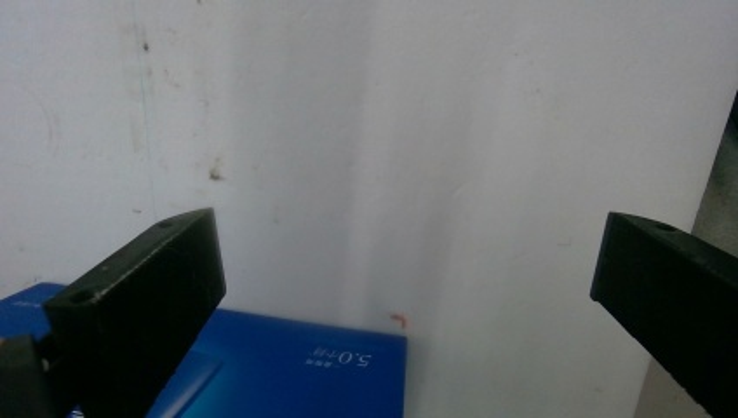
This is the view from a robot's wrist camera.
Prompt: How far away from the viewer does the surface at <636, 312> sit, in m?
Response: 0.08 meters from the camera.

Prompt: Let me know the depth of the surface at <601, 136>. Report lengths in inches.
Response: It's about 7 inches away.

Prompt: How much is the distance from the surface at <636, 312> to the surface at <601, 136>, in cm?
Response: I'd say 13 centimeters.

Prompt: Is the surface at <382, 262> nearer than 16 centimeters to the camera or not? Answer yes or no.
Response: No

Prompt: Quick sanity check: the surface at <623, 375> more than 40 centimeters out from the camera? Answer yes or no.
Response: No

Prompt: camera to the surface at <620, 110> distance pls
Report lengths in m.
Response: The surface at <620, 110> sits about 0.18 meters away.

